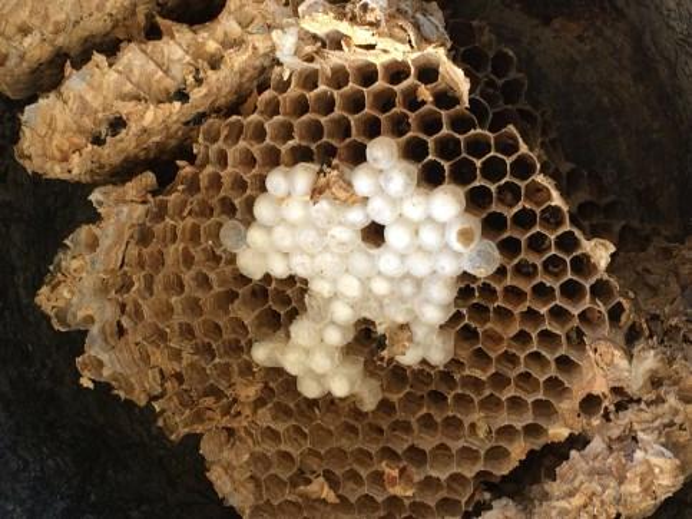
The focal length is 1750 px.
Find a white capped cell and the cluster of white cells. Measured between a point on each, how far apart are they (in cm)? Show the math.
White capped cell: at (463, 232), depth ~ 44.9 cm
Cluster of white cells: at (361, 265), depth ~ 45.8 cm
Difference across the image ~ 2.7 cm
Depth difference = 45.8 - 44.9 = 0.9 cm
Distance = sqrt(difference across the image**2 + depth difference**2) = sqrt(2.7**2 + 0.9**2) = 2.8 cm
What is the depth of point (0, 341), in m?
0.51
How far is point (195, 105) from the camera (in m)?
0.47
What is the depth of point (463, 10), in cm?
51.8
